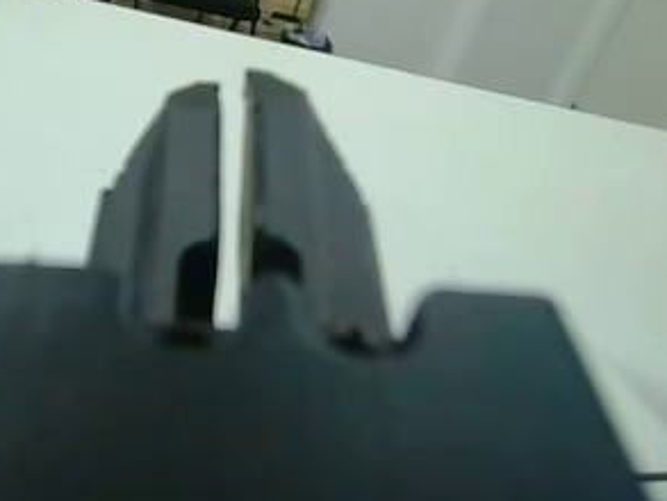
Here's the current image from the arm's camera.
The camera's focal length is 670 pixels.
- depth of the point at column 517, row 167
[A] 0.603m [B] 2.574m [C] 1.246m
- A
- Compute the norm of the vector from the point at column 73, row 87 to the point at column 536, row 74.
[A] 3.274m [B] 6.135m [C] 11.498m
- A
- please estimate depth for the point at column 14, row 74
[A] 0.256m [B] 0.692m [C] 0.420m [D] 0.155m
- C
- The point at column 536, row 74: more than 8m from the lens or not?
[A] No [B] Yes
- A
